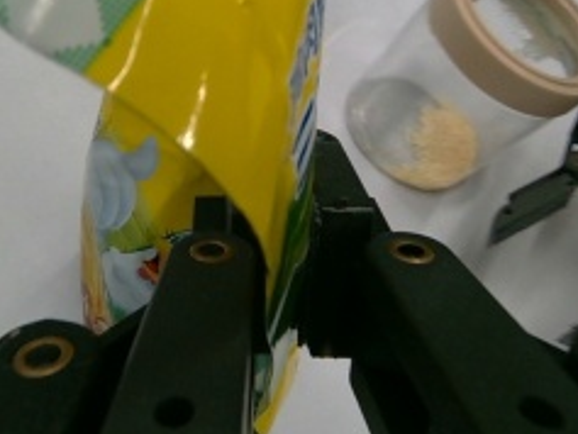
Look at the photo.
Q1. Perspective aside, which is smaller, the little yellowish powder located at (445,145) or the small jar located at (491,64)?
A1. little yellowish powder

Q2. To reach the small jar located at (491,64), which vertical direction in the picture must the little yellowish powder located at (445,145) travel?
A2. up

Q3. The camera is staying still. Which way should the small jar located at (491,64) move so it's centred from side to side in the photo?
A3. left

